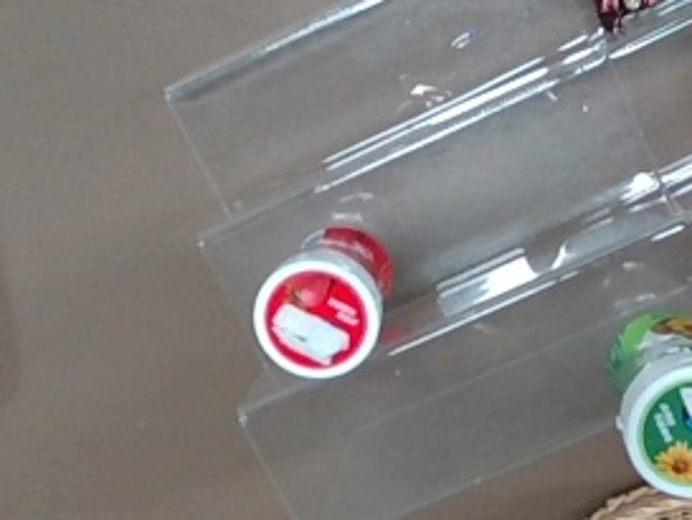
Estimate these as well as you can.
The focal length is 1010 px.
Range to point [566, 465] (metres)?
0.603 metres
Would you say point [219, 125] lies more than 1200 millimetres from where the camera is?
no
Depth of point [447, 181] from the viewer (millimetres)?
569 millimetres
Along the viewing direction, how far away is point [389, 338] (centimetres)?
54.8 centimetres
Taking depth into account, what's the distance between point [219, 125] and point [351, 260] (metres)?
0.186 metres
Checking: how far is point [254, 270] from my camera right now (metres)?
0.599 metres
